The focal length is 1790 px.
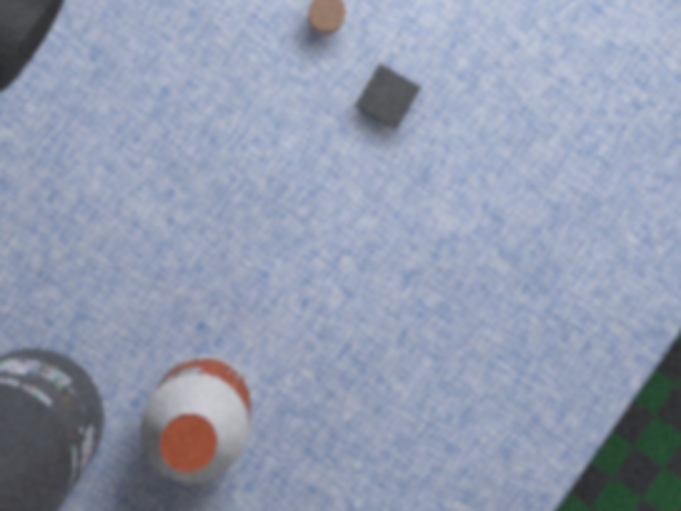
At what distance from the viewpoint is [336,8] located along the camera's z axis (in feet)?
3.48

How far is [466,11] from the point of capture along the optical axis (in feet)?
3.64

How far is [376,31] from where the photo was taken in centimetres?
110.8

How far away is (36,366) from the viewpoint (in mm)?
1039

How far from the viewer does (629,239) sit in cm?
111.9
